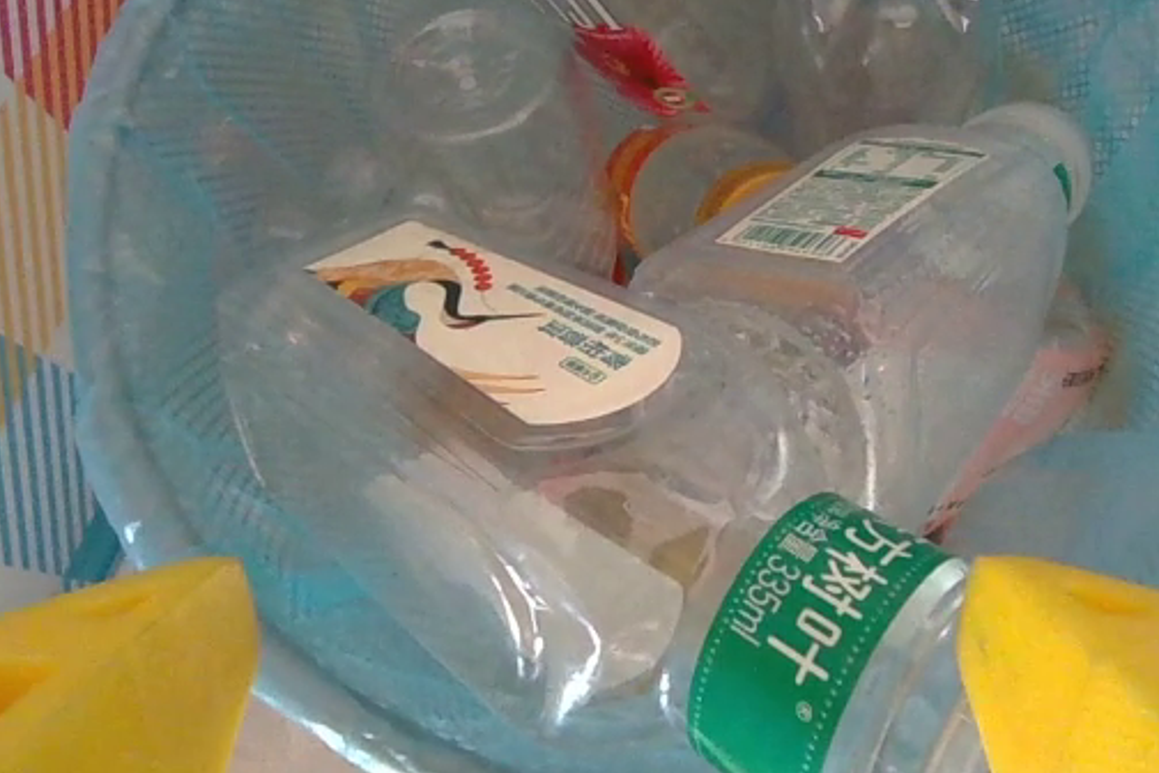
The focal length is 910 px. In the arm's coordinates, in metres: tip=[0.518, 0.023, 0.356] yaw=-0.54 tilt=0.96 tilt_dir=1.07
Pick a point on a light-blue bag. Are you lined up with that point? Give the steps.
Light-blue bag: at (125, 205)
Going straight down, the gripper lands at: (623, 648)
Offset right in the image ≈ -0.105 m
Offset up in the image ≈ 0.090 m
Image right, in the arm's axes = (cos(yaw), sin(yaw)) = (cos(-0.54), sin(-0.54)) = (0.858, -0.514)
Image up, in the arm's axes = (-sin(yaw), cos(yaw)) = (0.514, 0.858)
Move = offset right × image right + offset up × image up = -0.105 × (0.858, -0.514) + 0.090 × (0.514, 0.858) = (-0.044, 0.131) m
New position = tip + move = (0.518, 0.023) + (-0.044, 0.131) = (0.474, 0.154) m
Length of the move = √((-0.044)² + 0.131²) = 0.138 m
Lined up (within 0.02 m)? 0.138 ≥ 0.02, so no
